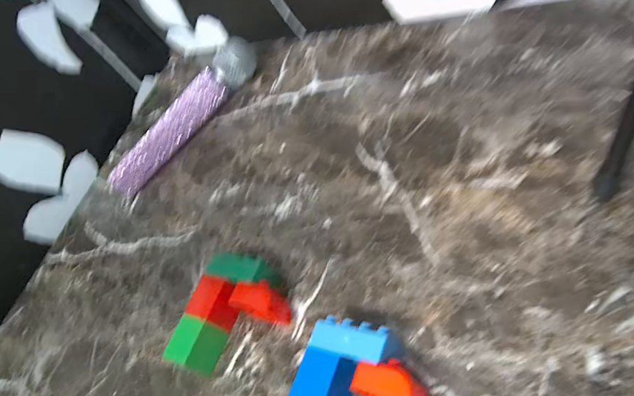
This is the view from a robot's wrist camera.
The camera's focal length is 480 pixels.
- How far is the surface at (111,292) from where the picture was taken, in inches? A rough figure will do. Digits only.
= 23
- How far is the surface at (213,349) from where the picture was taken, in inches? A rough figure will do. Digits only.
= 17
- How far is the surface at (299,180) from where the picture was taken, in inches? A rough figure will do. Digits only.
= 20
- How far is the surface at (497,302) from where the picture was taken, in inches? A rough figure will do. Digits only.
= 13
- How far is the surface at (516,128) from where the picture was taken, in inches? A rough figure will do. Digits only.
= 16
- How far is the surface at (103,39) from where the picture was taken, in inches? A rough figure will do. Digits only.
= 33
